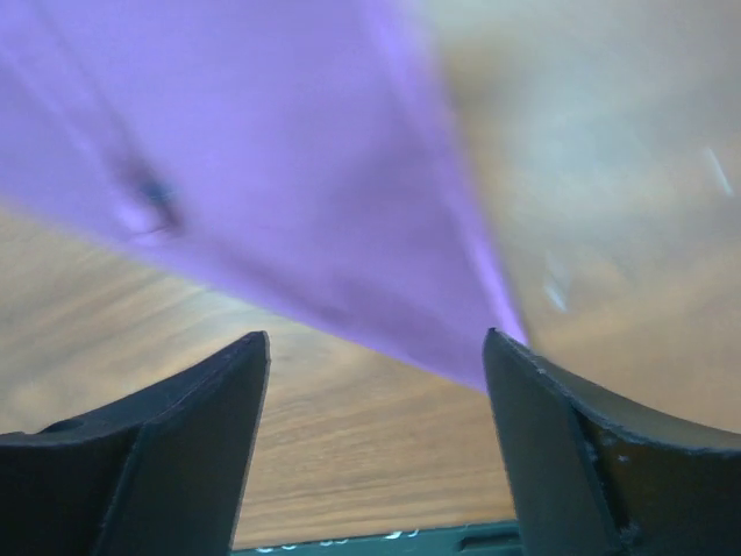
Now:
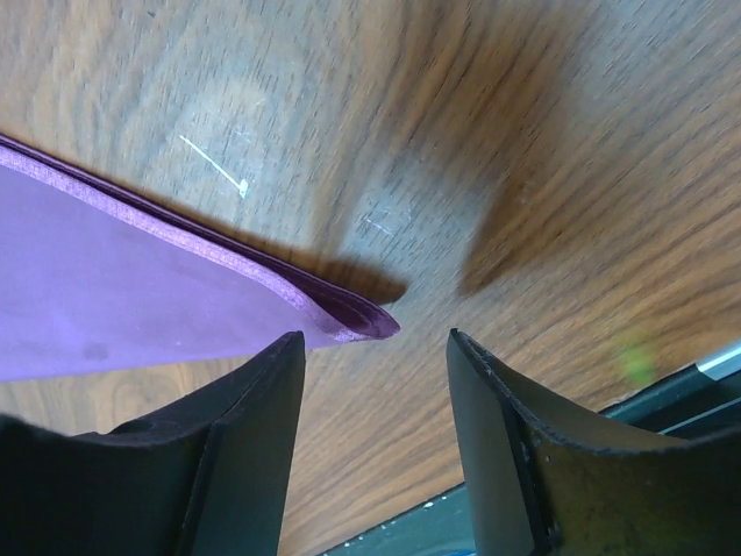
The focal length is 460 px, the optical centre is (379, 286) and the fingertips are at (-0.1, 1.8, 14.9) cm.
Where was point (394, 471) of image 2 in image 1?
[396, 501]
